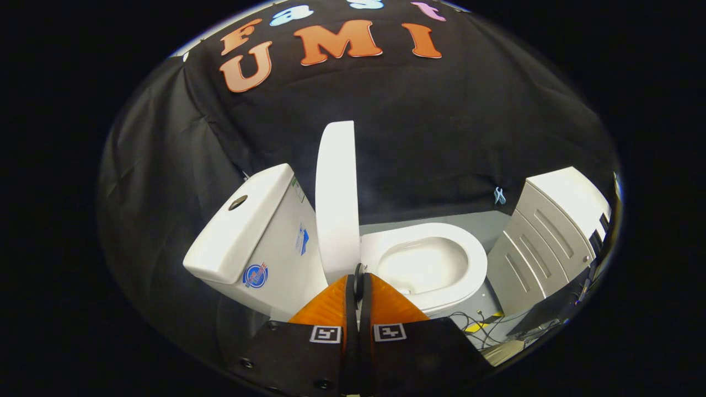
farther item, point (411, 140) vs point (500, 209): point (500, 209)
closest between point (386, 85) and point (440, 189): point (386, 85)
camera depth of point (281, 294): 0.274m
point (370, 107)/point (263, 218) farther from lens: point (370, 107)
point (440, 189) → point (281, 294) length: 1.189m
